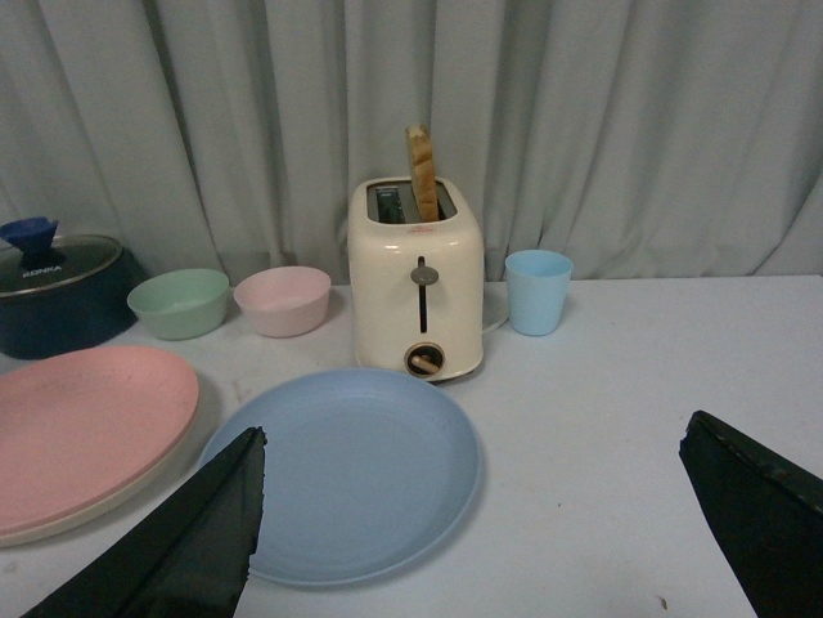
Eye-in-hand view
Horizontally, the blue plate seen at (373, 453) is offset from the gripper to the left.
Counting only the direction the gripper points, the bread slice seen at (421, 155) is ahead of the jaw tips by 0.436 meters.
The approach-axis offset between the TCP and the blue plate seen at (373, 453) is 0.248 meters.
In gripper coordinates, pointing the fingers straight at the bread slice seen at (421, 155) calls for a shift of 0.001 meters left and 0.045 meters down.
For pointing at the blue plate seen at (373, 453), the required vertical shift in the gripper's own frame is down.
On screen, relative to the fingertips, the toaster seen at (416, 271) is higher.
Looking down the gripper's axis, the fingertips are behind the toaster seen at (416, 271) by 0.331 meters.
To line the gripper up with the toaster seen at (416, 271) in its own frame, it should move 0.006 meters left and 0.121 meters down.
